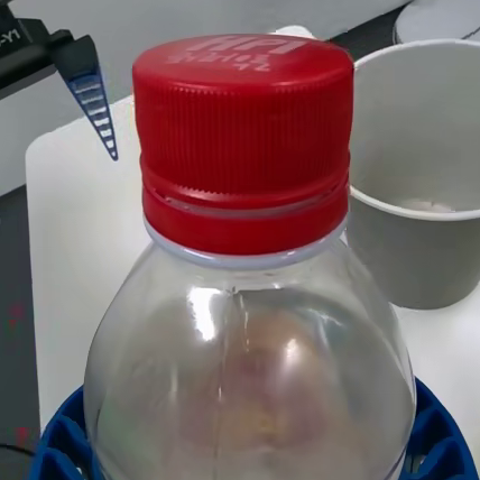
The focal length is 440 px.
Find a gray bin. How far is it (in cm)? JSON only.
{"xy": [437, 166], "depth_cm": 53.6}
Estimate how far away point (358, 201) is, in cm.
34.8
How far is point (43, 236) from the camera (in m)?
0.713
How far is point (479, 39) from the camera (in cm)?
177.7
